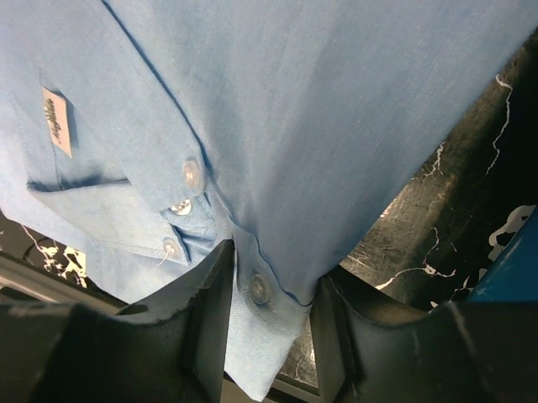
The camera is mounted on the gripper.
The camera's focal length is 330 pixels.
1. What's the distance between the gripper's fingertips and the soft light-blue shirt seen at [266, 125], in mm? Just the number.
58
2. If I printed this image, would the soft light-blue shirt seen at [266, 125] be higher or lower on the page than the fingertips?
higher
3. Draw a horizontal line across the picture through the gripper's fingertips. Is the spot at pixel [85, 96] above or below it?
above
